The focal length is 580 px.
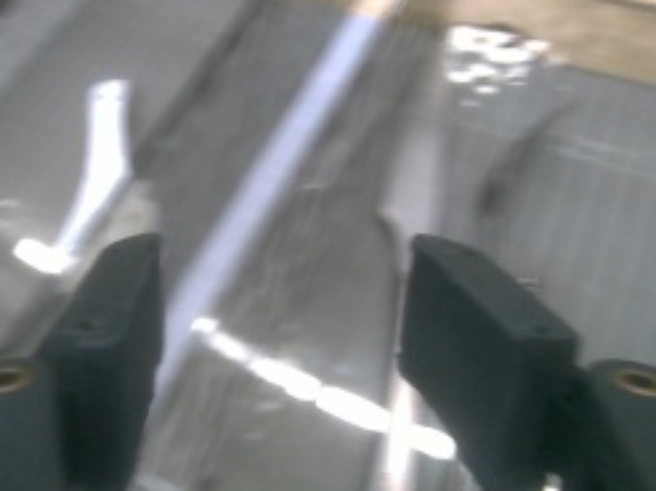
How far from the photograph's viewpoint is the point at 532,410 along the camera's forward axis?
0.074 m

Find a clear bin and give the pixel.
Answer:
(598, 187)

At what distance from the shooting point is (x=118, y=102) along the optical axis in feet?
0.858

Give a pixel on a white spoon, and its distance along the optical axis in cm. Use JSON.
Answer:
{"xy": [91, 181], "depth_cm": 23.9}

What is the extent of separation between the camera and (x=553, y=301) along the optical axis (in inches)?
9.08

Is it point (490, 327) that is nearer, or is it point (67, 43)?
point (490, 327)

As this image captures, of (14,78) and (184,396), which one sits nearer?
(184,396)

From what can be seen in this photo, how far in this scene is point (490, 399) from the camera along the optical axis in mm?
78

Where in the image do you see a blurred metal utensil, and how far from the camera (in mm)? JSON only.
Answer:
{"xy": [415, 205], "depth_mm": 250}

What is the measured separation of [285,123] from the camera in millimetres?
272

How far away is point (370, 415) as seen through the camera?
0.690 ft

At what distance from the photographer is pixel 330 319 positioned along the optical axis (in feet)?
0.744

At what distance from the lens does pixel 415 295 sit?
97 mm

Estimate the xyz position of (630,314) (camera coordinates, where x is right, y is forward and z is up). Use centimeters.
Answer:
(10.8, 22.9, -2.5)

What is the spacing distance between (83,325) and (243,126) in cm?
17.3

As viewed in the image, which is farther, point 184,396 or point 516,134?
point 516,134

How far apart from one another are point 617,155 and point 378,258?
0.363ft

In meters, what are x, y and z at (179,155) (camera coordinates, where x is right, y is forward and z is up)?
(-0.050, 0.191, 0.031)

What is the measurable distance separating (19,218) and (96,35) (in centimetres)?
11.9

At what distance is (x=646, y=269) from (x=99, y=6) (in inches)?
11.74
